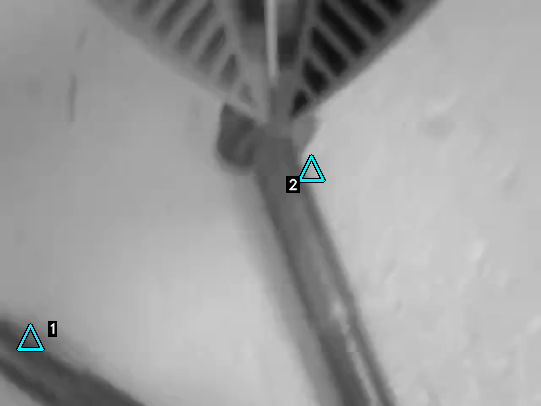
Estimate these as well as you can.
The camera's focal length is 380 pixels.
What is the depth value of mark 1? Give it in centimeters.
16.4 cm
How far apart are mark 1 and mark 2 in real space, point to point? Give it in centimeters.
14.1 cm
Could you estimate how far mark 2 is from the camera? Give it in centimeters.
17.6 cm
